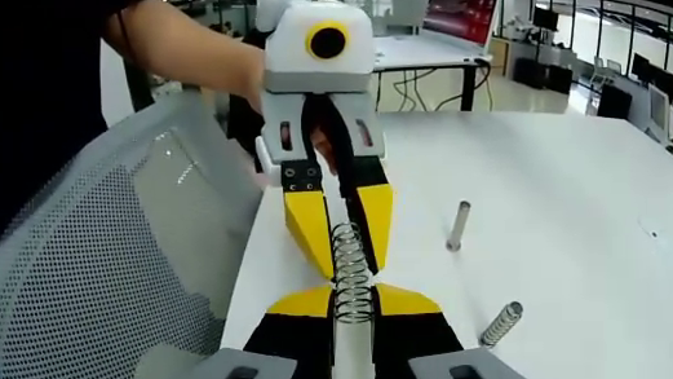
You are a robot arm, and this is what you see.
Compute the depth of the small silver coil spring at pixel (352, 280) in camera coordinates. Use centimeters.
12.6 centimeters
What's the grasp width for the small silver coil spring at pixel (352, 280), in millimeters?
17 millimeters
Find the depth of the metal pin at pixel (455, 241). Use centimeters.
26.3 centimeters
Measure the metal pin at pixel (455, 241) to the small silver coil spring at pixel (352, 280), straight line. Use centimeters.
17.8 centimeters
